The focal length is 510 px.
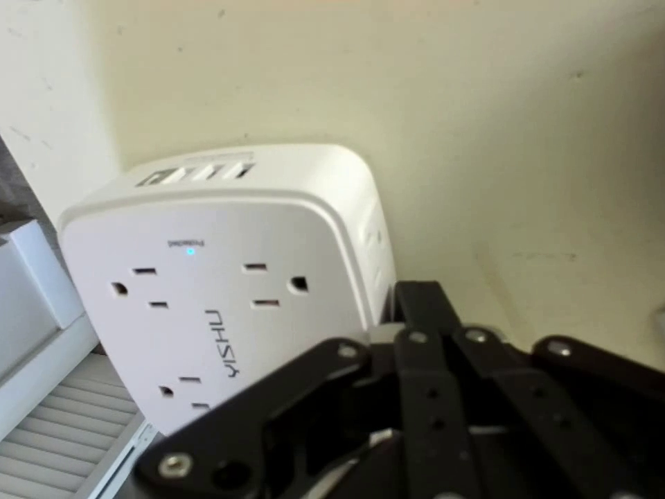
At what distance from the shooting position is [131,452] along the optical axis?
110.9 centimetres

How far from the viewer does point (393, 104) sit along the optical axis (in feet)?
0.510

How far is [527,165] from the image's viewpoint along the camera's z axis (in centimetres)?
15.5

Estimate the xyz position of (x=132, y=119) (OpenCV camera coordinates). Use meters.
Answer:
(-0.070, -0.046, 0.179)

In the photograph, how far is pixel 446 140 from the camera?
157 millimetres

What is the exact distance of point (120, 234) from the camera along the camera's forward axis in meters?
0.154

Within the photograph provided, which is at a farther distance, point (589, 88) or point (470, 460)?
point (589, 88)

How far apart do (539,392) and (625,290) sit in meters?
0.091

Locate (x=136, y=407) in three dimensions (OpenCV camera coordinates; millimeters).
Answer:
(-456, 369, 1179)

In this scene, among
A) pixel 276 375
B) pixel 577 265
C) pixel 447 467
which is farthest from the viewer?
pixel 577 265

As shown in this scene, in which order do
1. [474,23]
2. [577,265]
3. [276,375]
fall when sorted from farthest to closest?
[577,265] > [474,23] > [276,375]

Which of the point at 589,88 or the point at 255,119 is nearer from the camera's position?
the point at 589,88

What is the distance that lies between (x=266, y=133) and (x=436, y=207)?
0.062 metres

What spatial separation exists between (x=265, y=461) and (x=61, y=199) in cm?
16.2

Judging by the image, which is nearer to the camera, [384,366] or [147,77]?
[384,366]

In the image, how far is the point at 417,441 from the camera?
0.084 m

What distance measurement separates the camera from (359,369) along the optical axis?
117 millimetres

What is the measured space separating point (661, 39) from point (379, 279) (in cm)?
9.8

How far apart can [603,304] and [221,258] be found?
128 mm

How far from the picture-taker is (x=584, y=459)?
0.078 meters

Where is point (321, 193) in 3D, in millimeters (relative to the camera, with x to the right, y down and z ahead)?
(-3, -15, 136)

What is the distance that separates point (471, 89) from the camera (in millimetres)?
148

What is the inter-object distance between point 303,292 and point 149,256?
0.049 meters
